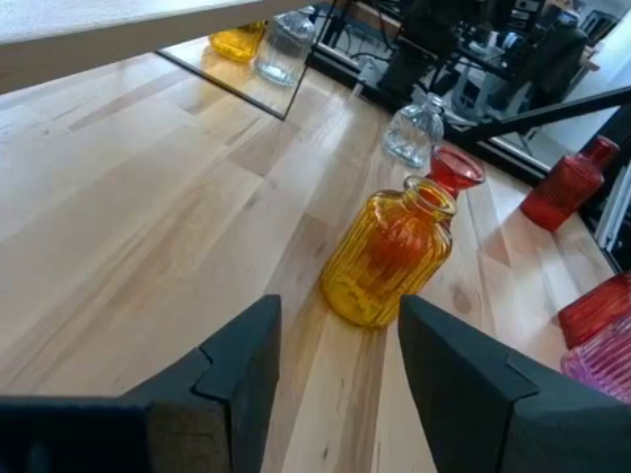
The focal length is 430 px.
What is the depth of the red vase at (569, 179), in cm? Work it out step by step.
Physical span ≈ 5.7 cm
Opposite edges: (556, 165), (588, 198)
Span in the image = √((588 − 556)² + (198 − 165)²) = 46 px
Distance from the camera = focal length × physical span / span in the image = 430 × 5.7 / 46 = 53.3 cm
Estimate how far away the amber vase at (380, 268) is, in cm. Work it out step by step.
Physical span ≈ 10.0 cm
Opposite edges: (347, 318), (436, 184)
Span in the image = √((436 − 347)² + (318 − 184)²) = 161 px
Distance from the camera = focal length × physical span / span in the image = 430 × 10.0 / 161 = 26.7 cm
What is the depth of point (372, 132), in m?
0.577
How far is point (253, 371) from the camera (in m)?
0.069
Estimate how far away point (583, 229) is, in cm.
64.3
